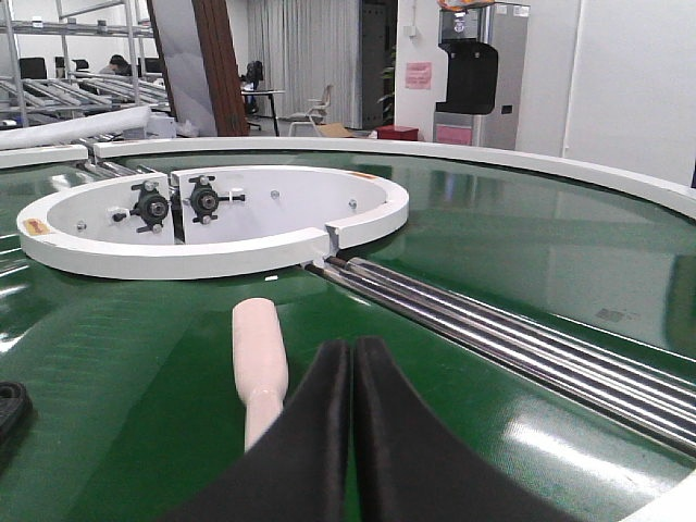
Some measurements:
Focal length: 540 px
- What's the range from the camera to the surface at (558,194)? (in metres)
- The camera is separated from the surface at (558,194) by 1.132 m.
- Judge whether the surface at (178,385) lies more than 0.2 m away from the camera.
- Yes
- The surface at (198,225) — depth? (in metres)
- The camera's distance to the surface at (198,225) comes out to 1.184 m.
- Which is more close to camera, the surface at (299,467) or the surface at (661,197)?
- Of the surface at (661,197) and the surface at (299,467), the one nearer the lens is the surface at (299,467).
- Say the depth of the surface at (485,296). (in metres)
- The camera is separated from the surface at (485,296) by 0.636 m.
